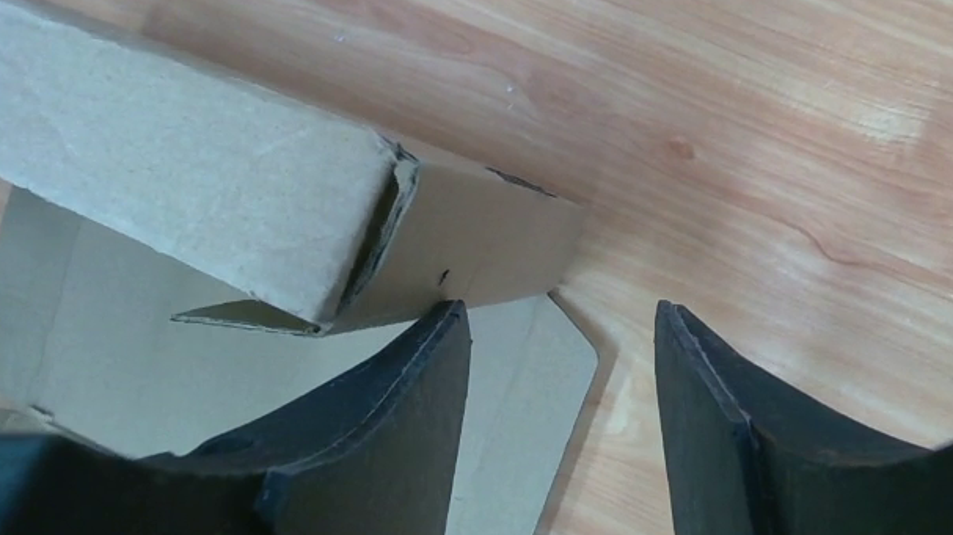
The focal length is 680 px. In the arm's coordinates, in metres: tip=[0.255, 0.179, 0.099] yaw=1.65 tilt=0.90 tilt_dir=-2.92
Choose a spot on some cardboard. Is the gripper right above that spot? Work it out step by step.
Cardboard: pixel (347, 228)
Spot straight below the gripper: (592, 292)
Error right in the picture ≈ -0.016 m
Error up in the picture ≈ 0.020 m
Picture right, in the arm's axes = (cos(yaw), sin(yaw)) = (cos(1.65), sin(1.65)) = (-0.079, 0.997)
Picture up, in the arm's axes = (-sin(yaw), cos(yaw)) = (-0.997, -0.079)
Move = error right * picture right + error up * picture up = -0.016 * (-0.079, 0.997) + 0.020 * (-0.997, -0.079) = (-0.019, -0.018) m
Goal = tip + move = (0.255, 0.179) + (-0.019, -0.018) = (0.236, 0.161) m
Length of the move = sqrt((-0.019)^2 + (-0.018)^2) = 0.026 m
Lined up (within 0.02 m)? 0.026 >= 0.02, so no
